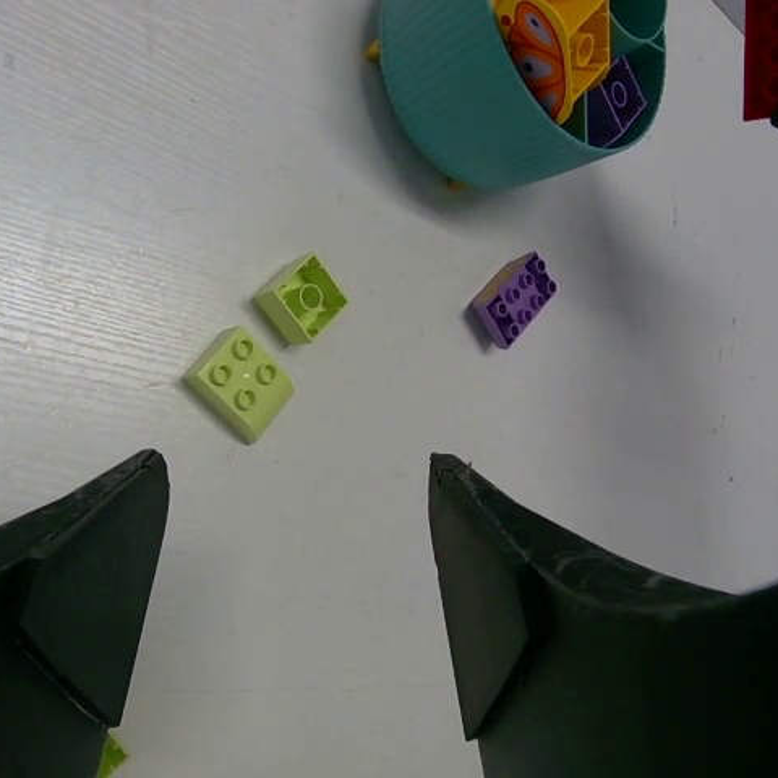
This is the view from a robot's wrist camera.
How far would the fingers have to move in a straight line to touch the teal bowl at (465, 106)? Measure in m. Just the number.
Answer:
0.237
How far would the fingers have to move in a straight line to touch the purple lego at (522, 287)? Measure in m. Just the number.
Answer:
0.290
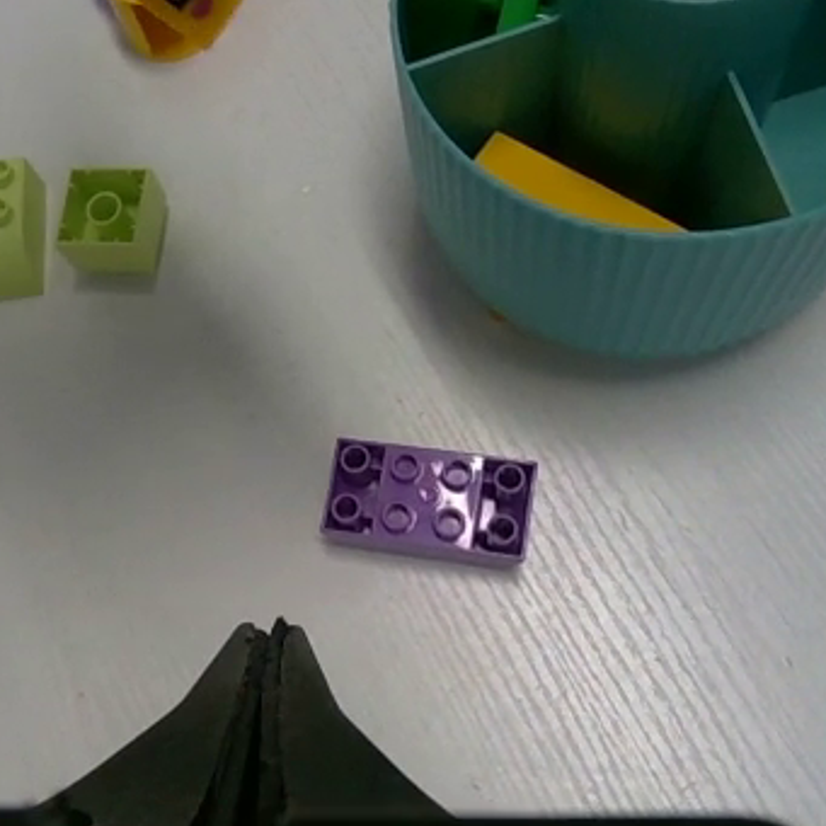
How far would the fingers have to move in a straight line to touch the purple lego at (415, 502)? Measure in m. Just the number.
Answer:
0.152
How far would the fingers have to move in a straight line to touch the yellow block at (529, 170)? Measure in m. Just the number.
Answer:
0.178
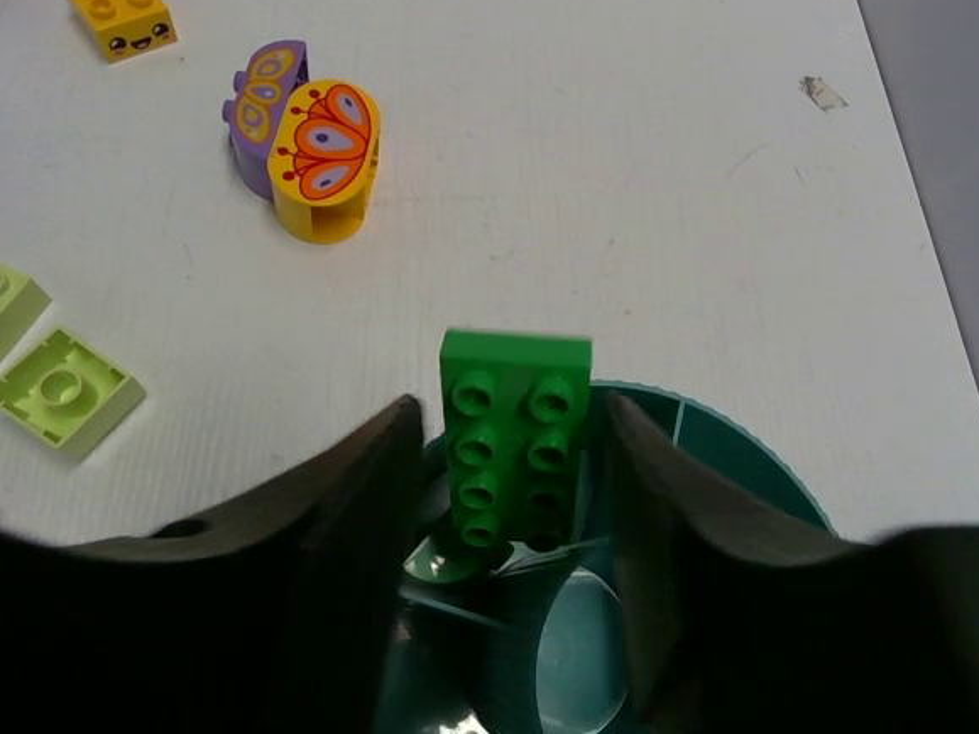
How far would the fingers have to move in a straight line to touch the lime green studded brick at (65, 391)? Measure in m. Just the number.
Answer:
0.172
How far would the fingers have to move in a straight line to touch the round teal ribbed plastic bowl at (504, 670)? Measure in m. Just the number.
Answer:
0.062
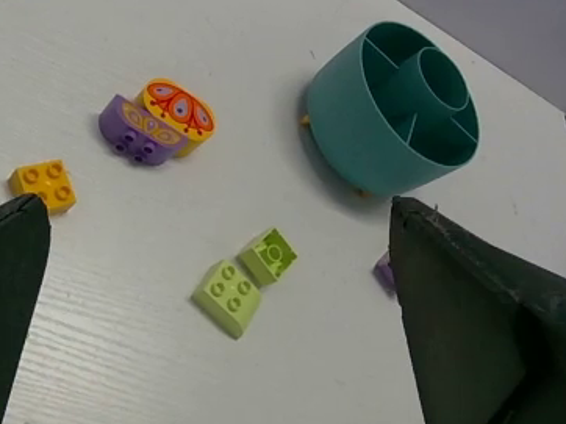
How far would the fingers have to move in a straight line to touch the yellow brick at (47, 180)? Measure in m. Just the number.
Answer:
0.276
How far would the fingers have to move in a straight line to touch the small green brick at (227, 298)? Measure in m. Just the number.
Answer:
0.301
